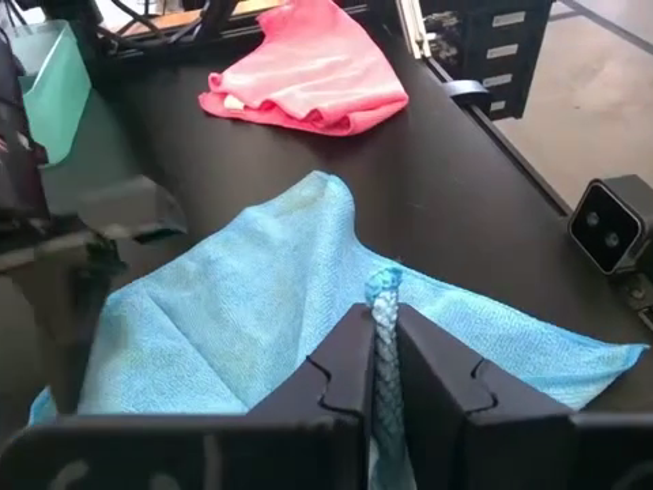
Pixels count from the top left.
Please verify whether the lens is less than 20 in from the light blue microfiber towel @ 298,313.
yes
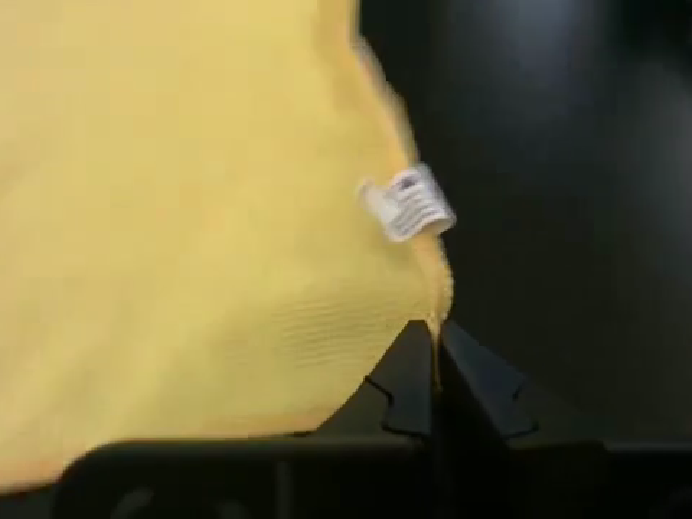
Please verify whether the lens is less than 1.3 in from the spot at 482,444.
no
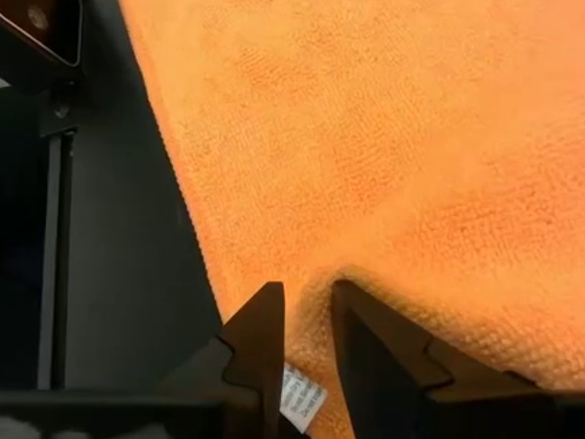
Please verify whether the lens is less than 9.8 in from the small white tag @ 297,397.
yes
